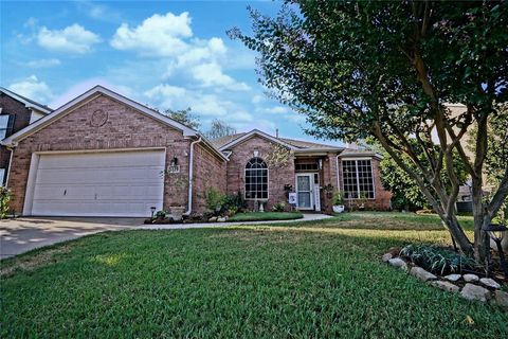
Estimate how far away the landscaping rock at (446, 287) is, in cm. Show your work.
Opposite edges: (430, 281), (459, 289)
Actual span ≈ 34.3 cm
Span in pixels = sqrt((459 - 430)^2 + (289 - 281)^2) = 30 px
Focal length ≈ 260 px
Distance = focal length * actual span / span in pixels = 260 * 34.3 / 30 = 297.3 cm
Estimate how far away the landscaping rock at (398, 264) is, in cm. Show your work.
Opposite edges: (388, 260), (407, 267)
Actual span ≈ 29.7 cm
Span in pixels = sqrt((407 - 388)^2 + (267 - 260)^2) = 20 px
Distance = focal length * actual span / span in pixels = 260 * 29.7 / 20 = 386.1 cm
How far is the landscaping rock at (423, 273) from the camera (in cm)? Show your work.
Opposite edges: (410, 267), (433, 280)
Actual span ≈ 32.1 cm
Span in pixels = sqrt((433 - 410)^2 + (280 - 267)^2) = 26 px
Distance = focal length * actual span / span in pixels = 260 * 32.1 / 26 = 321.0 cm
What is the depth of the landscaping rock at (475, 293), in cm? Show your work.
Opposite edges: (461, 289), (490, 297)
Actual span ≈ 31.2 cm
Span in pixels = sqrt((490 - 461)^2 + (297 - 289)^2) = 30 px
Distance = focal length * actual span / span in pixels = 260 * 31.2 / 30 = 270.4 cm
